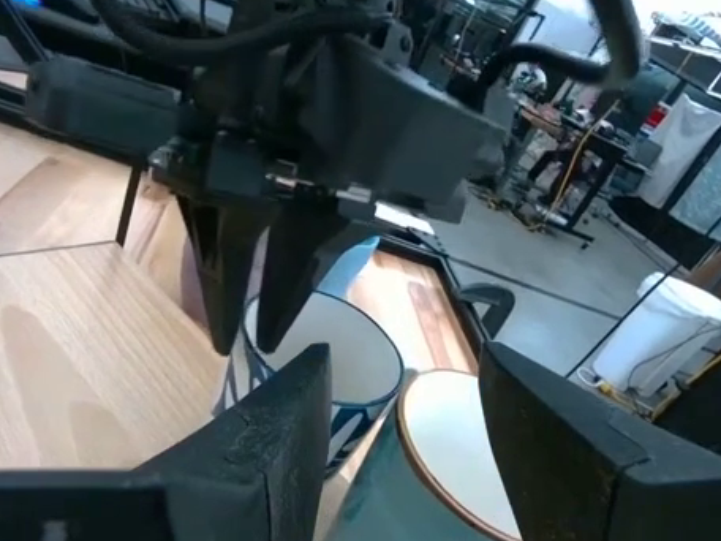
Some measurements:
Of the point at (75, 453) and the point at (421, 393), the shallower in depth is the point at (421, 393).
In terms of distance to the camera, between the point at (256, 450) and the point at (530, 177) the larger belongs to the point at (530, 177).
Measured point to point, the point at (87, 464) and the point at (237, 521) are 27.4 centimeters apart.
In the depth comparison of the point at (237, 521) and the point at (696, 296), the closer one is the point at (237, 521).
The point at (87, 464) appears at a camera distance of 27.3 centimeters.
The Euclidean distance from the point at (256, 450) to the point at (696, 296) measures 300.1 centimeters.
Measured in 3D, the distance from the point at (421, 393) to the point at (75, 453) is 19.2 centimeters.
